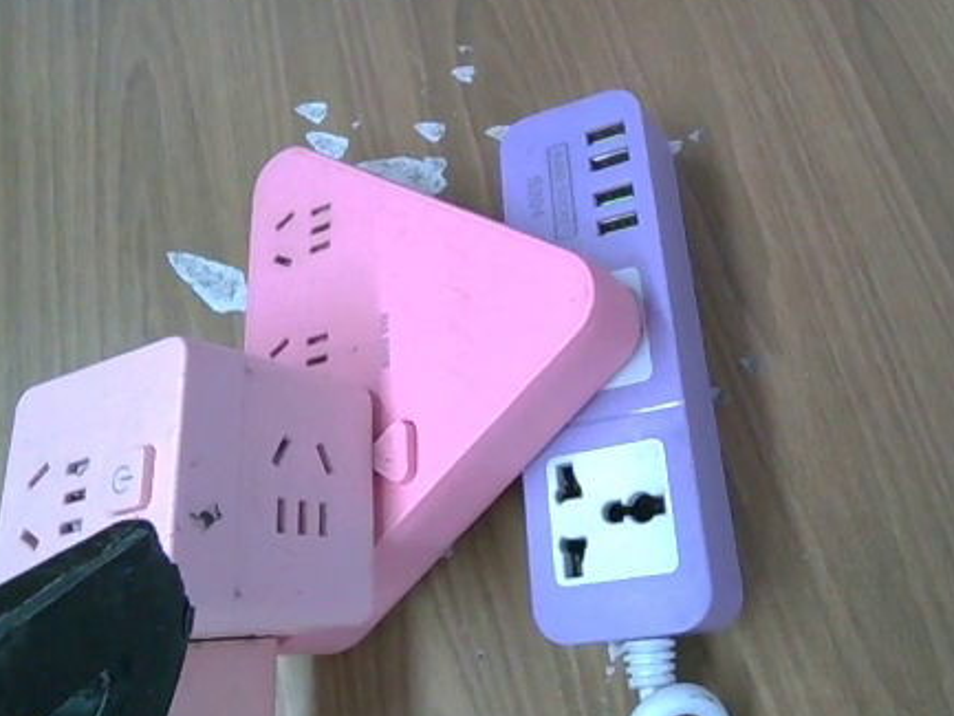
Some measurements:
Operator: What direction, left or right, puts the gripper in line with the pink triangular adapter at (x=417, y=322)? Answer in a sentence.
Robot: Relative to the gripper, the pink triangular adapter at (x=417, y=322) is on the left.
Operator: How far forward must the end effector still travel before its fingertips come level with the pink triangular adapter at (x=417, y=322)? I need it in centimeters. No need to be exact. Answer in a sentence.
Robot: The pink triangular adapter at (x=417, y=322) lies ahead of the gripper tips, along the gripper axis, by 13 cm.
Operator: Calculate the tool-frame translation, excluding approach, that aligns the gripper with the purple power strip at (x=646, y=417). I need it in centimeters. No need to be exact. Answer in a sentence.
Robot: The in-plane displacement from the gripper axis to the purple power strip at (x=646, y=417) amounts to 2 cm to the right and 6 cm down.
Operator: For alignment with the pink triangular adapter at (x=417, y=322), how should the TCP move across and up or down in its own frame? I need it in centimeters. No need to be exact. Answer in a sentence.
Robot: The in-plane displacement from the gripper axis to the pink triangular adapter at (x=417, y=322) amounts to 4 cm to the left and 4 cm down.
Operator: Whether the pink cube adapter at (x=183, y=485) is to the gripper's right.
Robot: no
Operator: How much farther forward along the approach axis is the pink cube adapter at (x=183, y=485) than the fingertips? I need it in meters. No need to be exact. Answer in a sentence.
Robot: Along the gripper's pointing direction, the pink cube adapter at (x=183, y=485) lies ahead of the fingertips by 0.06 m.
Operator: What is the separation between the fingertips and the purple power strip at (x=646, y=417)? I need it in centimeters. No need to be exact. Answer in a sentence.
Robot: The distance separating the purple power strip at (x=646, y=417) from the fingertips is 13 cm.
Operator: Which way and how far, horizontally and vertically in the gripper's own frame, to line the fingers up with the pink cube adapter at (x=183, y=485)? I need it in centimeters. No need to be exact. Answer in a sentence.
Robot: To line the gripper up with the pink cube adapter at (x=183, y=485) in its own frame, it should move 8 cm to the left and 4 cm down.
